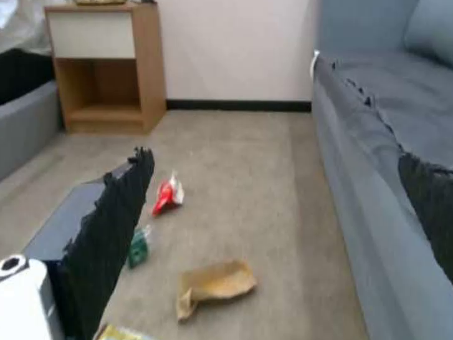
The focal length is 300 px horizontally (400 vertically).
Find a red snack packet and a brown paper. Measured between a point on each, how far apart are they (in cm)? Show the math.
Red snack packet: pixel (171, 193), depth ≈ 95.4 cm
Brown paper: pixel (222, 281), depth ≈ 68.0 cm
Gap across the image ≈ 22.9 cm
Depth gap = 95.4 − 68.0 = 27.4 cm
Total distance = √(gap across the image² + depth gap²) = √(22.9² + 27.4²) = 35.7 cm
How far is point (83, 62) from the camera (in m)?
1.539
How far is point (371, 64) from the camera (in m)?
1.008
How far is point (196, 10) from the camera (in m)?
1.586
